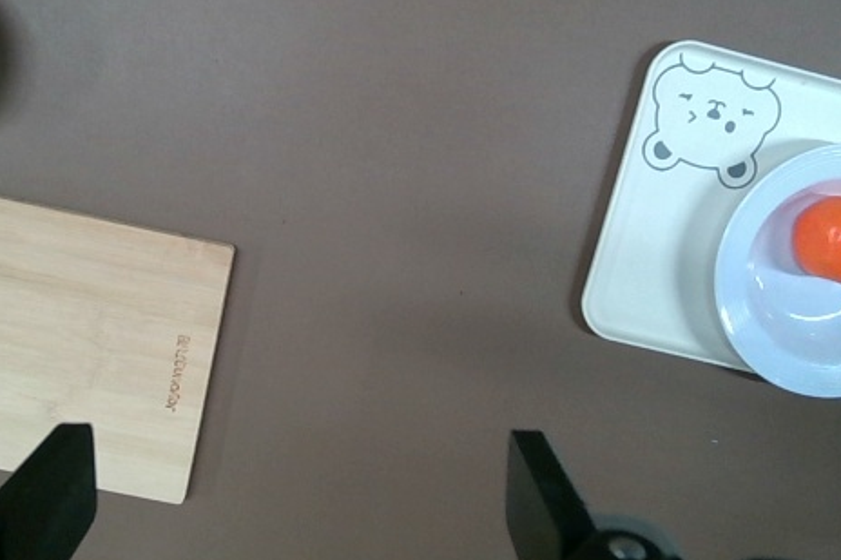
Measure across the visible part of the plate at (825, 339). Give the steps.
Physical size ≈ 21.9 cm
Edges: (817, 149), (817, 395)
Apparent size = 395 − 149 = 246 px
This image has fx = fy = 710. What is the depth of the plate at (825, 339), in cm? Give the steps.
Depth = focal length × physical size ÷ apparent size = 710 × 21.9 ÷ 246 = 63.2 cm
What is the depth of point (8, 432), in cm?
61.4
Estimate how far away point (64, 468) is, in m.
0.136
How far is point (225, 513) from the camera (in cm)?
63.9
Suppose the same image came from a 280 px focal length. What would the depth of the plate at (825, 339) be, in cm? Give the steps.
Depth = focal length × physical size ÷ apparent size = 280 × 21.9 ÷ 246 = 24.9 cm
